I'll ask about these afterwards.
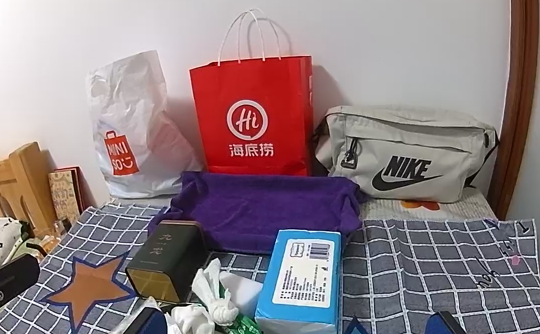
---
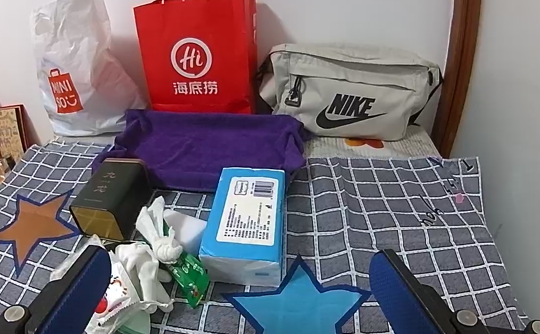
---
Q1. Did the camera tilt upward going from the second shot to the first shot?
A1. yes

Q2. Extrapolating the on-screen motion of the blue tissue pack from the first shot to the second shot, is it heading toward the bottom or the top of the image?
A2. the top

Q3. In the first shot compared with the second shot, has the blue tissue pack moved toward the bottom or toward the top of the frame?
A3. toward the bottom

